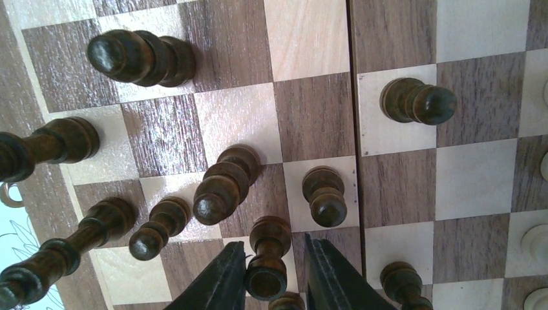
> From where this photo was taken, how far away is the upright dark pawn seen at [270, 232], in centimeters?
10.6 cm
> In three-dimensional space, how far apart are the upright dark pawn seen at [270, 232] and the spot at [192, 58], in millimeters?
70 mm
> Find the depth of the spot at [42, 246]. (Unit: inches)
3.5 in
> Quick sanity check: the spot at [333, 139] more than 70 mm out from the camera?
yes
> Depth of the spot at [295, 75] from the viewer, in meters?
0.100 m
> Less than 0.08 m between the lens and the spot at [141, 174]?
no
